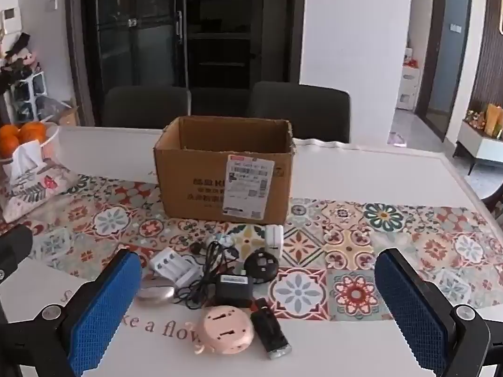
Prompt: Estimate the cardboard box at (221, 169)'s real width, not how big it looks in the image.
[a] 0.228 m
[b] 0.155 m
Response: a

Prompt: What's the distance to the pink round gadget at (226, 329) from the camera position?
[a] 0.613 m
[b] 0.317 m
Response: b

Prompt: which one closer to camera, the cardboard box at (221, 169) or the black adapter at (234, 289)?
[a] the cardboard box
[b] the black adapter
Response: b

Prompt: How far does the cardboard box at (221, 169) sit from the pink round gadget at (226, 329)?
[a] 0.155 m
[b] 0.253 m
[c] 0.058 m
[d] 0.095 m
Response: b

